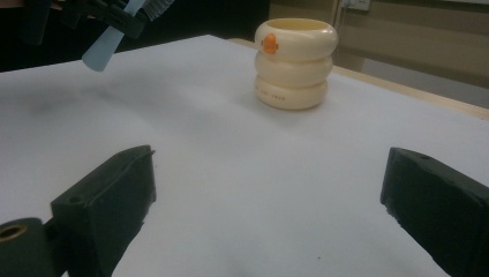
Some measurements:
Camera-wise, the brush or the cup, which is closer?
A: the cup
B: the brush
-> A
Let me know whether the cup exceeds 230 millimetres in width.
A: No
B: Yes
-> A
